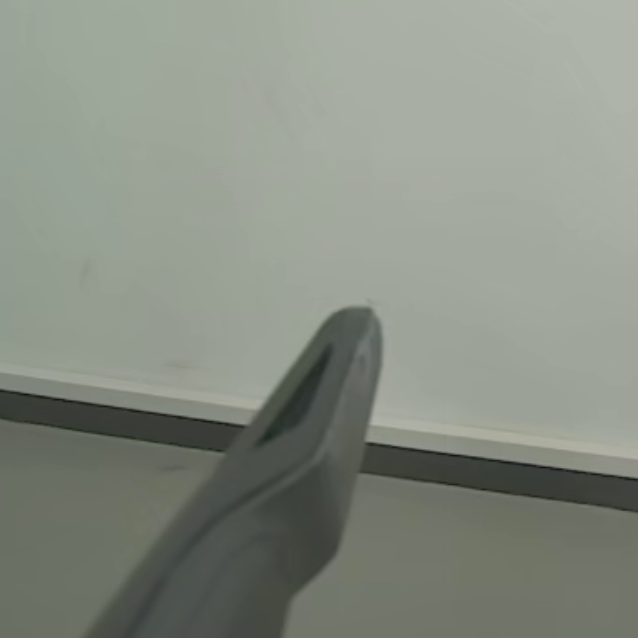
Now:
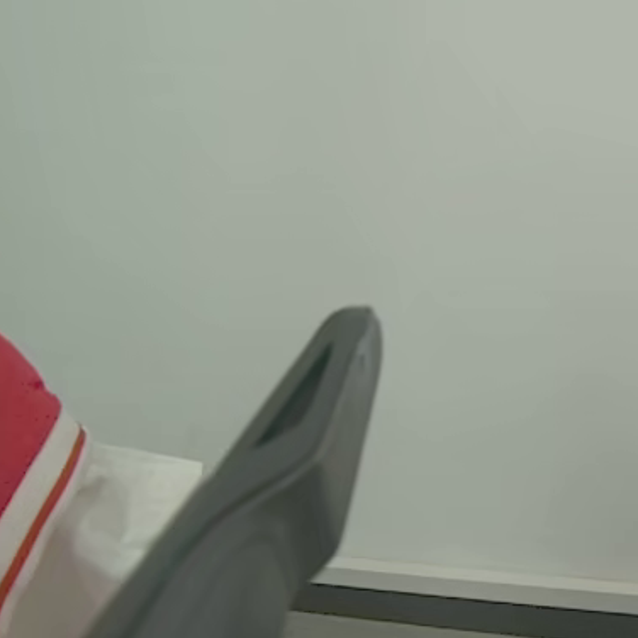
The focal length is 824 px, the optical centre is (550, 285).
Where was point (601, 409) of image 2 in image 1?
[507, 263]
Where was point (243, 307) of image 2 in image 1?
[141, 133]
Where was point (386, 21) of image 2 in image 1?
out of view
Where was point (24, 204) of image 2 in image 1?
out of view
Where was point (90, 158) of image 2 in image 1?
out of view
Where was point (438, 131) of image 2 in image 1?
out of view
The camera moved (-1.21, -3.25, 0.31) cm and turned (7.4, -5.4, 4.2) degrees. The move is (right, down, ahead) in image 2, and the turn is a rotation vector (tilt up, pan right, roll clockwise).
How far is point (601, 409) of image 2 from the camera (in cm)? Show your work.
Match in image 1: (507, 263)
Lens distortion: small
Without the rotation = (507, 263) rotated by (-7.4, 5.4, -4.2) degrees = (587, 370)
Shift in y = 370 - 409 = -39 px
Pixels from centre = 370 - 285 = 85 px
Depth = (focal length * move down - pixels from centre * move ahead) / shift = (824 * (-3.25) - 85 * 0.31) / (-39) = (-2678 - 26.35) / (-39) = -2704.35 / (-39) = 69.3 cm
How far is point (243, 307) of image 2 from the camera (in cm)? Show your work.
Match in image 1: (141, 133)
Lens distortion: small
Without the rotation = (141, 133) rotated by (-7.4, 5.4, -4.2) degrees = (233, 271)
Shift in y = 271 - 307 = -36 px
Pixels from centre = 271 - 285 = -14 px
Depth = (focal length * move down - pixels from centre * move ahead) / shift = (824 * (-3.25) - (-14) * 0.31) / (-36) = (-2678 - (-4.34)) / (-36) = -2673.66 / (-36) = 74.3 cm
